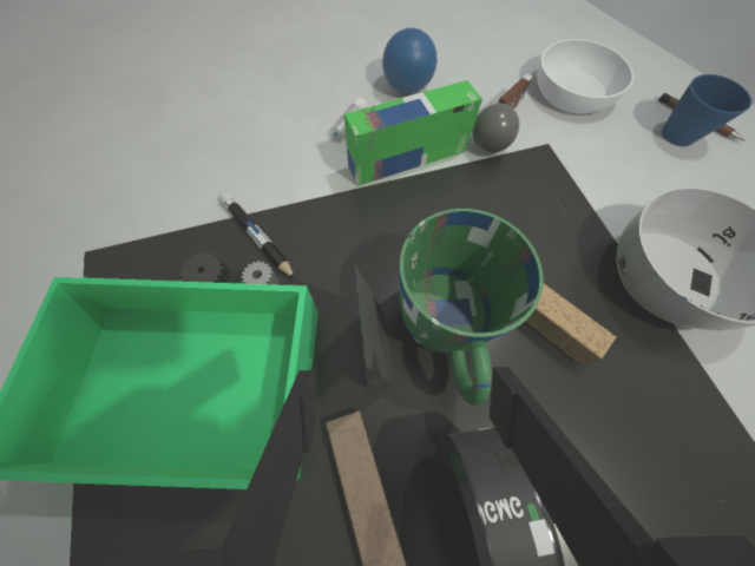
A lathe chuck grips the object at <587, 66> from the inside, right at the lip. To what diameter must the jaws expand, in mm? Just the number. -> 90
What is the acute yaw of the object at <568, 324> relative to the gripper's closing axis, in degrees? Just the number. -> 44
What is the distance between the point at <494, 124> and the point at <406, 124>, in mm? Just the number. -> 87
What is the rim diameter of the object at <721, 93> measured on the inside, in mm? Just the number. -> 49
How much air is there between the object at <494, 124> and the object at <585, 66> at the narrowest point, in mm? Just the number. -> 68
